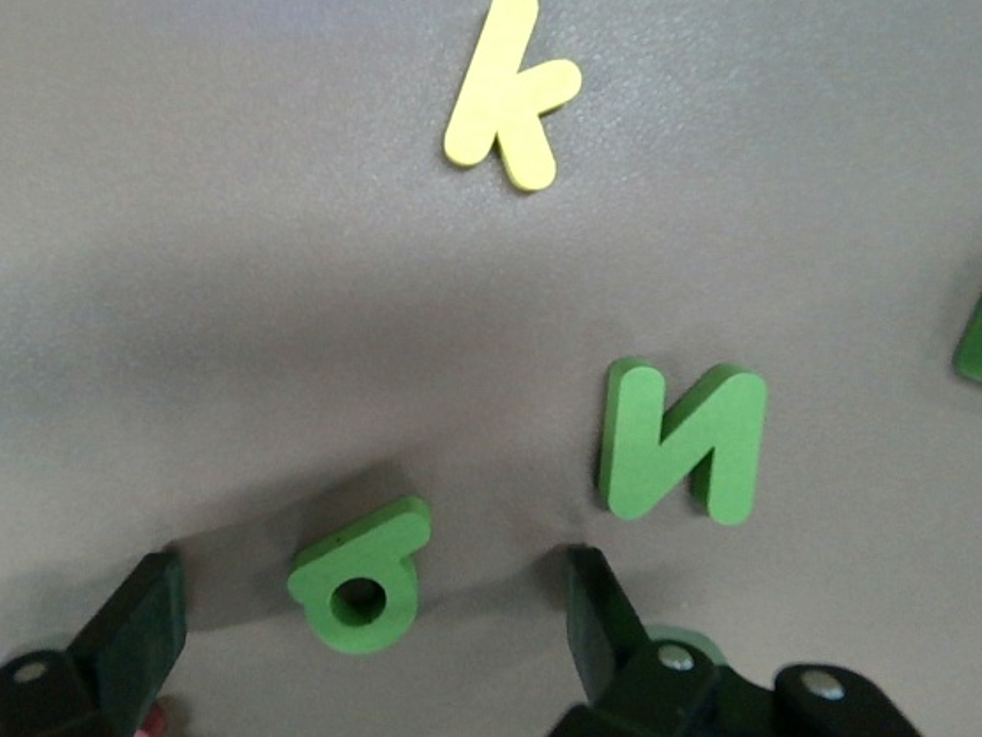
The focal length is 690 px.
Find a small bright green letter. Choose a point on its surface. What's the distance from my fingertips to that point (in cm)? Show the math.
Where the fingertips would meet: pixel (375, 565), depth ≈ 16.4 cm
Small bright green letter: pixel (709, 437), depth ≈ 13.4 cm
Ahead = object depth − fingertip depth = 13.4 − 16.4 = -3.0 cm
Right of the fingertips ≈ 6.8 cm
Down from the fingertips ≈ -3.6 cm
Straight-line distance = √(ahead² + right² + down²) = √((-3.0)² + 6.8² + (-3.6)²) = 8.3 cm
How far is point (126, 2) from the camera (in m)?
0.130
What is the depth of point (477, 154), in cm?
12.8
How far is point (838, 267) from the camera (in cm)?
13.8
